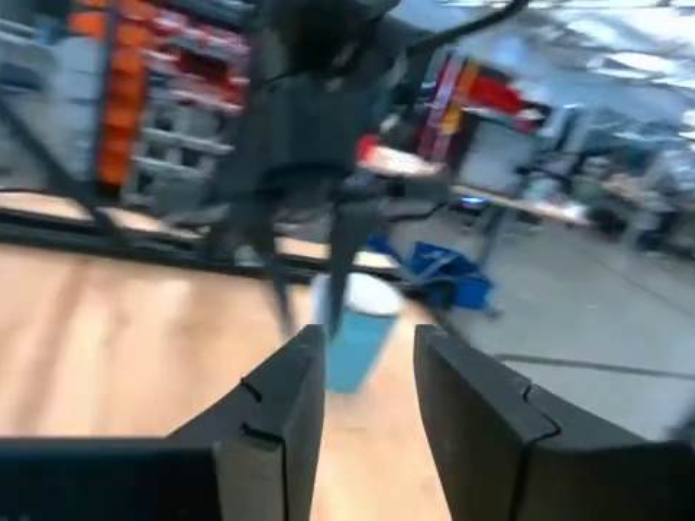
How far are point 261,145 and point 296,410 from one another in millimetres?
215

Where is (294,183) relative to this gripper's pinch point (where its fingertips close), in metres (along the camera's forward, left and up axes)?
(0.164, 0.036, 0.064)

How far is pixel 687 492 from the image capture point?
37 millimetres

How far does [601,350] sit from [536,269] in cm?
127.4

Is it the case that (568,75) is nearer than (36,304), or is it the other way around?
(36,304)

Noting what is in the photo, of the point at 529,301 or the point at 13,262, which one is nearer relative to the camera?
the point at 13,262

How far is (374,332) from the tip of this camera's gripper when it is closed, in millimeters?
400

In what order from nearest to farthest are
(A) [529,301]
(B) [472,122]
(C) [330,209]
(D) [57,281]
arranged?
(C) [330,209] < (D) [57,281] < (B) [472,122] < (A) [529,301]

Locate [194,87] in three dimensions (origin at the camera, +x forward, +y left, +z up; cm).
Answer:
(212.1, 70.8, 79.9)

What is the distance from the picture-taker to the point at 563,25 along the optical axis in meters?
4.83

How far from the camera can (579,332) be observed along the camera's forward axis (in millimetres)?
3313

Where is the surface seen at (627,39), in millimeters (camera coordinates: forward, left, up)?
(4801, -2785, 2204)

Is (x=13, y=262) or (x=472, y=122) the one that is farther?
(x=472, y=122)

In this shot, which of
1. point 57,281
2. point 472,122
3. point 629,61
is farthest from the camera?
point 629,61

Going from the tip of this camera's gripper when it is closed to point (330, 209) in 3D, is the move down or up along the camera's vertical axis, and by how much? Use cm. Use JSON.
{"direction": "up", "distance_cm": 5.1}

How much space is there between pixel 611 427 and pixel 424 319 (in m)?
0.75

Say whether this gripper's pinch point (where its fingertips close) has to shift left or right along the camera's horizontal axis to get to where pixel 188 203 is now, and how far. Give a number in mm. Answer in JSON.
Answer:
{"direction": "left", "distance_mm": 93}

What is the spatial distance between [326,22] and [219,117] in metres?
2.07

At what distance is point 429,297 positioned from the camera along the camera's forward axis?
0.84 m

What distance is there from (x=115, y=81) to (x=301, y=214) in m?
2.30

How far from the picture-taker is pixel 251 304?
0.65 meters

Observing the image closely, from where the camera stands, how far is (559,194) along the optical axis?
3074 millimetres

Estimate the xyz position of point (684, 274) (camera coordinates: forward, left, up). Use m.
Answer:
(5.432, -3.772, -0.155)

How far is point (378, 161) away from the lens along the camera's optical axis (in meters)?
2.45

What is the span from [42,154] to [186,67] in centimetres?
173.9

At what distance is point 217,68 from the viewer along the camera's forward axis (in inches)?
82.92

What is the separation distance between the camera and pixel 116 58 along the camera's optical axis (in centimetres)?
211.9
